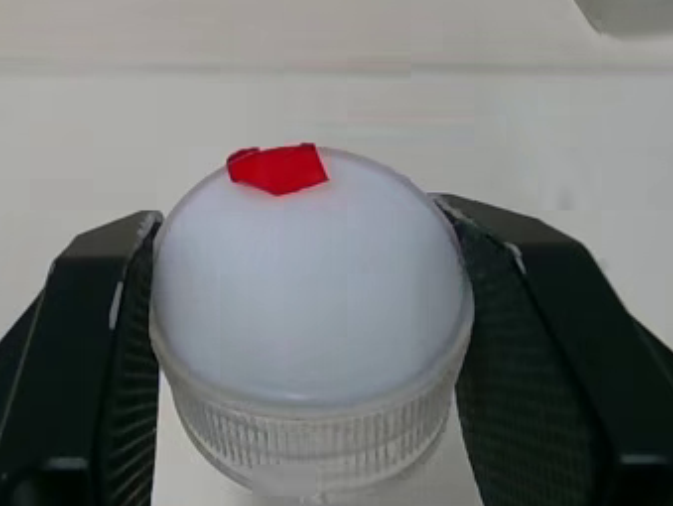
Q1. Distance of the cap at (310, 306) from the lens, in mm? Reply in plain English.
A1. The camera is separated from the cap at (310, 306) by 79 millimetres.

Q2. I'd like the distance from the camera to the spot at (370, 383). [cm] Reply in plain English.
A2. From the viewpoint of this photo, the spot at (370, 383) is 7.7 centimetres away.

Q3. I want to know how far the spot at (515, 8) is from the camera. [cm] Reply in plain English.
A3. The camera is separated from the spot at (515, 8) by 29.9 centimetres.

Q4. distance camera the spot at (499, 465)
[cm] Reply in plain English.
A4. The depth of the spot at (499, 465) is 8.3 centimetres.

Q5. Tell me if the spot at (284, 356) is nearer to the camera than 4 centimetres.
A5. no

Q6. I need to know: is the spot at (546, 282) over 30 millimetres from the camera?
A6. yes

